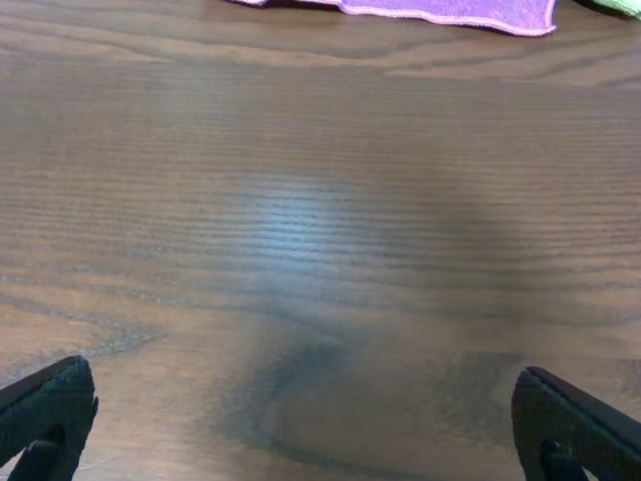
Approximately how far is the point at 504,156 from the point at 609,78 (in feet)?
0.37

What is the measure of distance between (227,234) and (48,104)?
144mm

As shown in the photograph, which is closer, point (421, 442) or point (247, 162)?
point (421, 442)

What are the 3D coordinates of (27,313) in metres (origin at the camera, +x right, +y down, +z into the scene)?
(-0.132, 0.033, 0.188)

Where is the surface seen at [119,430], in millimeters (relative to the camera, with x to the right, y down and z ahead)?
(-80, 76, 168)

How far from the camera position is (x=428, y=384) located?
0.612ft

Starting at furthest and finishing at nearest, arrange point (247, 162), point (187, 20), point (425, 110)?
point (187, 20), point (425, 110), point (247, 162)

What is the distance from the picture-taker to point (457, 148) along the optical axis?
254 millimetres

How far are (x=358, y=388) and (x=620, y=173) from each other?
0.20 metres

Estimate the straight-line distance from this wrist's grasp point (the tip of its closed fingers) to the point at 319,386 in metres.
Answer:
0.09

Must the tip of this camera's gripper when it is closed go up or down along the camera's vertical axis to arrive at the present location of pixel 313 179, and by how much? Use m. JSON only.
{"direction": "up", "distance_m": 0.067}

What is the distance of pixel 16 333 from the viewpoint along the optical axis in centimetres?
18.3

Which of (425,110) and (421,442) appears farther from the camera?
(425,110)

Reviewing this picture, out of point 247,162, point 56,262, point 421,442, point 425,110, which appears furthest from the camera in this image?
point 425,110

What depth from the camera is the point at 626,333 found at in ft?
0.67

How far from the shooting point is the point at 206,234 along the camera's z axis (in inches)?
8.43

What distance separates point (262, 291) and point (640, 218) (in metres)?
0.20

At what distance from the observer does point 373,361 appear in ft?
0.62

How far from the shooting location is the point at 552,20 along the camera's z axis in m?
0.32

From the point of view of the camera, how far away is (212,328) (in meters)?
0.19

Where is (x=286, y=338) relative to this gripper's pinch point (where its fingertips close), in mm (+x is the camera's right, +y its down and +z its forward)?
(-11, 9, 97)

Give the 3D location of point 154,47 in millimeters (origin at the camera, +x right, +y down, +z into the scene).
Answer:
(-110, -128, 281)

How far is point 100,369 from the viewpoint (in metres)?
0.18

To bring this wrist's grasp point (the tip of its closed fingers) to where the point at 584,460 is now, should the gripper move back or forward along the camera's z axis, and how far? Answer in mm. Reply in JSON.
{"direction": "back", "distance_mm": 24}

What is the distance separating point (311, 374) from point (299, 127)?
0.464 feet

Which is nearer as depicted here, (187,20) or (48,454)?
(48,454)

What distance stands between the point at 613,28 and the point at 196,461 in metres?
0.39
